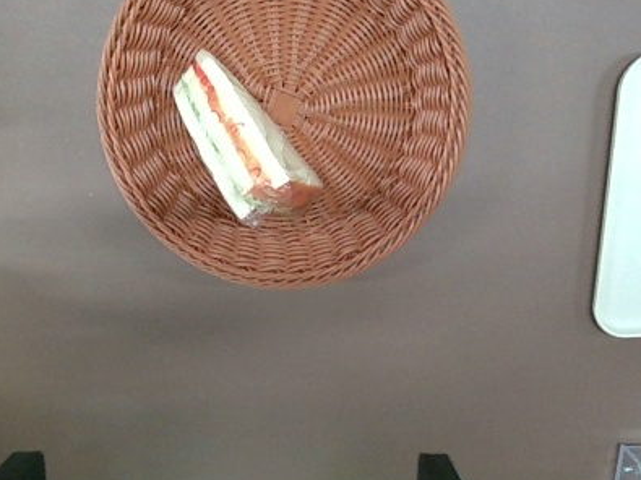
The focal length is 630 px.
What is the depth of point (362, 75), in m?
0.522
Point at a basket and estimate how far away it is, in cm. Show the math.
Pixel: (385, 42)
Edges: (97, 120), (468, 74)
Size in the image = √((468 - 97)² + (120 - 74)²) = 374 px
True size ≈ 29.1 cm
Distance from the camera = focal length × true size / size in the image = 630 × 29.1 / 374 = 49.0 cm
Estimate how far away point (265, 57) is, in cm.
51.9
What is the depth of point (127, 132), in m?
0.513
